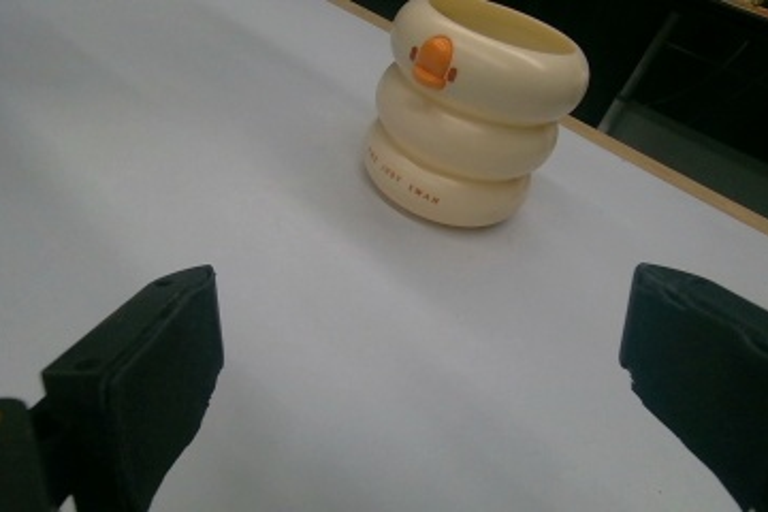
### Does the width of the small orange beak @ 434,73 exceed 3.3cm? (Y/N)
N

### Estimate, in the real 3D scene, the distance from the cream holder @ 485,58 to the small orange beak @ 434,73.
2.3cm

